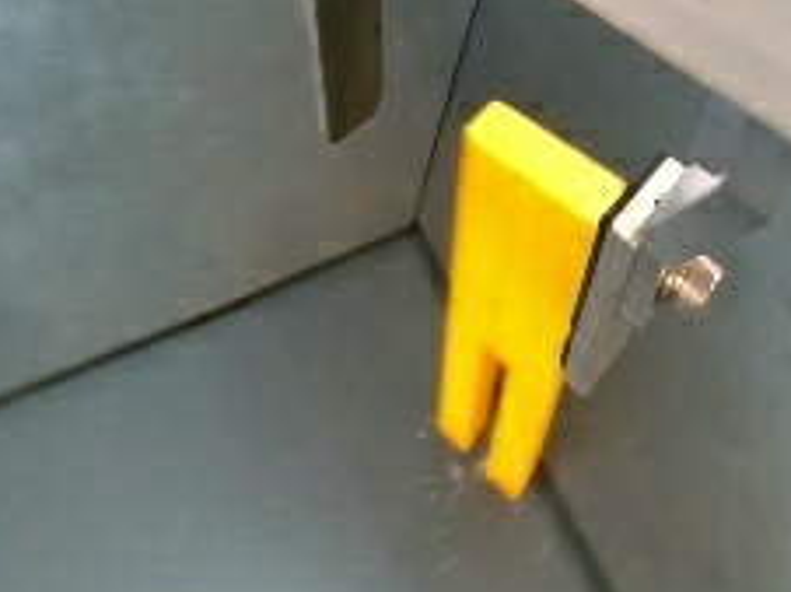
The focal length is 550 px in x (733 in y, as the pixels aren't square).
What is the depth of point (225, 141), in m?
0.322
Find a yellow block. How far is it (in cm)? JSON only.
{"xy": [530, 208], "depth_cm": 18.6}
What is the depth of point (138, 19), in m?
0.299
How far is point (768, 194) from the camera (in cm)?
8.8
